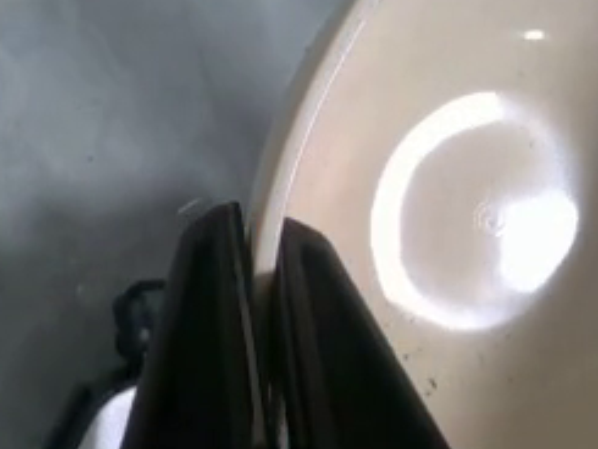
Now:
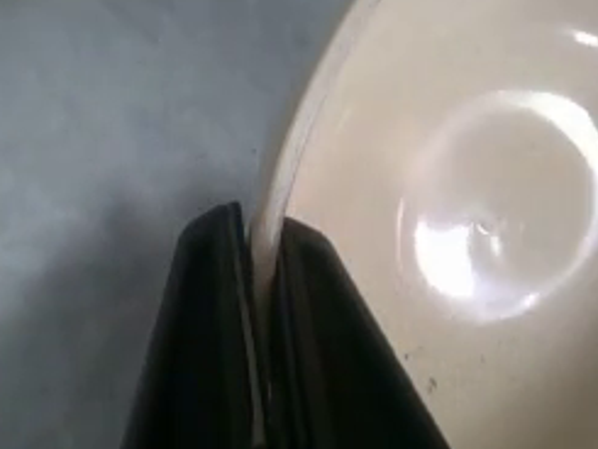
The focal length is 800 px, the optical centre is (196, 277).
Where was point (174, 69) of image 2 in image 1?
[9, 89]
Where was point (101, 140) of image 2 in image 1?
out of view
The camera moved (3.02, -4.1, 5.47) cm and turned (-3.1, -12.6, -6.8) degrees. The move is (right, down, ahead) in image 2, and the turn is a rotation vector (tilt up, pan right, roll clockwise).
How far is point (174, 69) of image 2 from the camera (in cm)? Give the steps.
Match in image 1: (9, 89)
Lens distortion: small
Without the rotation = (9, 89) rotated by (3.1, 12.6, 6.8) degrees = (212, 37)
Parallax in x = 212 - 174 = 38 px
Pixels from centre = 212 - 196 = 16 px
Depth = (focal length * move right - pixels from centre * move ahead) / parallax = (800 * 3.02 - 16 * 5.47) / 38 = (2416 - 87.52) / 38 = 2328.48 / 38 = 61.3 cm
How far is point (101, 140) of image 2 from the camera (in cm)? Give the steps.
Match in image 1: out of view, so can't triangulate
Depth: about 62.3 cm
